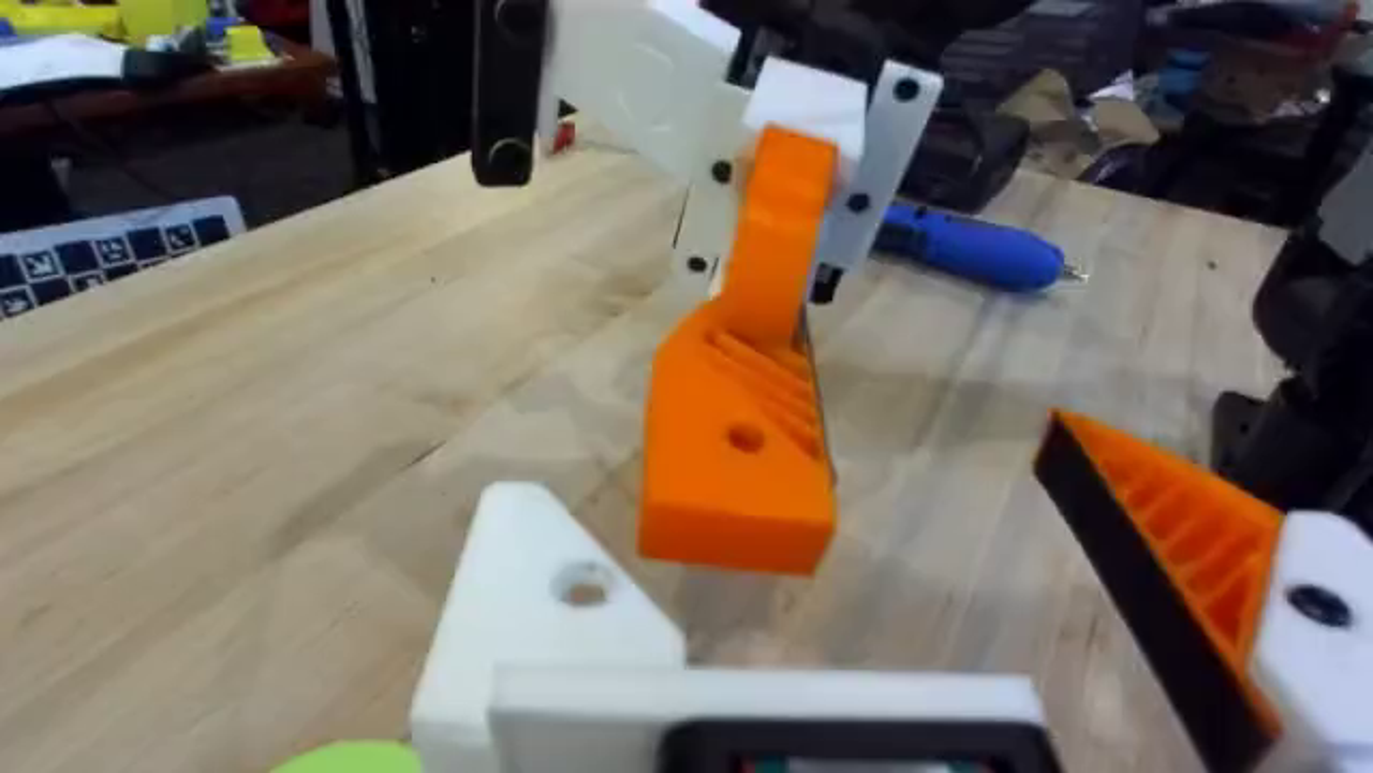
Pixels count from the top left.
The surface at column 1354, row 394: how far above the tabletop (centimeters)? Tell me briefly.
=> Its height is 10.0 cm.
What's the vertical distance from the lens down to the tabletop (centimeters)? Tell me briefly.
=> It's 28.8 cm up.
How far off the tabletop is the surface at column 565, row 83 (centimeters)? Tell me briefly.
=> It's 20.1 cm up.
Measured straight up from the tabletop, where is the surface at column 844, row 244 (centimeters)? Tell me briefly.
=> Its height is 17.5 cm.
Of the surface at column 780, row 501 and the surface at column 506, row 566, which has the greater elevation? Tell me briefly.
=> It's the surface at column 506, row 566.
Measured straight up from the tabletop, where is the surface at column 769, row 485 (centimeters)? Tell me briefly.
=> Its height is 18.7 cm.
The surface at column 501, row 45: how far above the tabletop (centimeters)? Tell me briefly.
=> Its height is 21.2 cm.
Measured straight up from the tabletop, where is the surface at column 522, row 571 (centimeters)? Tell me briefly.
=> Its height is 21.6 cm.
